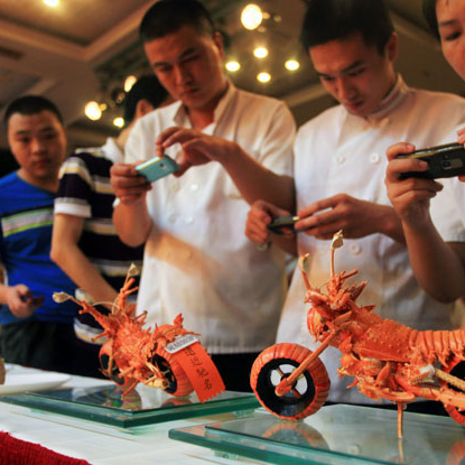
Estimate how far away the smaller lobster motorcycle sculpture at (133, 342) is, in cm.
106.4
